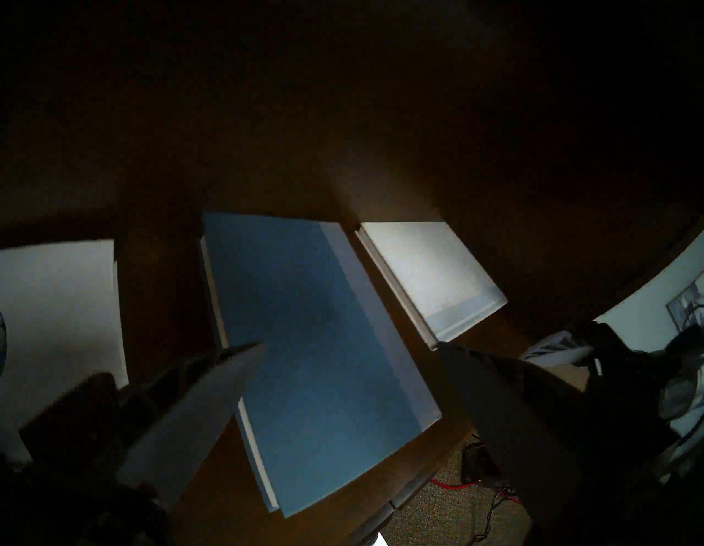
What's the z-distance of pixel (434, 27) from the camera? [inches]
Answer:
7.0
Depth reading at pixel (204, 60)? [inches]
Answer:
5.3
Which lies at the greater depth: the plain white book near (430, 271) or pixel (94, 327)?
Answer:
plain white book near (430, 271)
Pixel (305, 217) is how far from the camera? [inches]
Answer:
12.2
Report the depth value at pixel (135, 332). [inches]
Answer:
6.7
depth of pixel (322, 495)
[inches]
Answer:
5.5
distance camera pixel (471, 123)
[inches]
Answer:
12.0
